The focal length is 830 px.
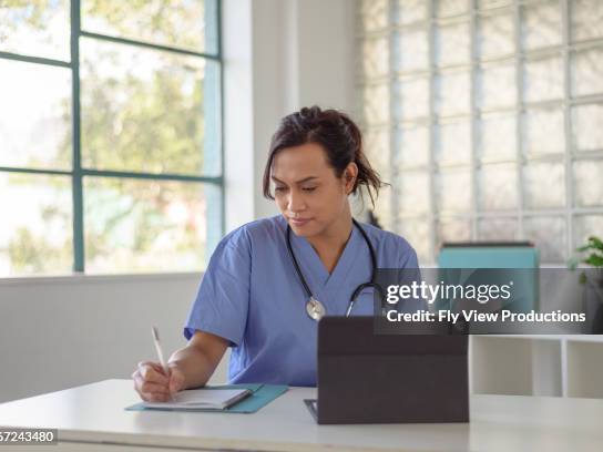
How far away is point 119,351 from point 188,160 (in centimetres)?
118

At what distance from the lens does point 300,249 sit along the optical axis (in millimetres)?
2283

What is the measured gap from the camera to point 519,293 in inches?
144

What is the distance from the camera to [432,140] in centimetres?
430

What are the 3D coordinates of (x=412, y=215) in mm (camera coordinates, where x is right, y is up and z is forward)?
(592, 56, 4387)

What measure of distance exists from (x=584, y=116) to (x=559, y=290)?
0.82 metres

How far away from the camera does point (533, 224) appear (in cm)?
399

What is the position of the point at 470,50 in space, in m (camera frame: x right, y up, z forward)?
(0.85, 0.89, 4.17)

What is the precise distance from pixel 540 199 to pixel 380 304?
6.57 ft

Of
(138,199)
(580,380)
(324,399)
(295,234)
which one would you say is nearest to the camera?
(324,399)

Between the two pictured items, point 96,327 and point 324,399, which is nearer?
point 324,399

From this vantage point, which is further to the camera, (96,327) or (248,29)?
(248,29)

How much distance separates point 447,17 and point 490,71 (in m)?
0.38

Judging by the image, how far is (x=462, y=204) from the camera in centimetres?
422

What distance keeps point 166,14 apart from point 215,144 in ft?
2.38

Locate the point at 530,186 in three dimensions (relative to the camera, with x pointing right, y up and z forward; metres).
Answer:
(1.11, 0.19, 4.00)

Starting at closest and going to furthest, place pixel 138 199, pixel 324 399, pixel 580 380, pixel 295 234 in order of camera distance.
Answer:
pixel 324 399
pixel 295 234
pixel 580 380
pixel 138 199

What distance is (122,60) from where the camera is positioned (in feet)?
13.5

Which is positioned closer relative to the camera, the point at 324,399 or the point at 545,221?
the point at 324,399

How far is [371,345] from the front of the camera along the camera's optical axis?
157cm

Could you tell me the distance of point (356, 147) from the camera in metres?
2.35

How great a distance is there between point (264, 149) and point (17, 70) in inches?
52.0

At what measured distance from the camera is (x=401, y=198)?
175 inches
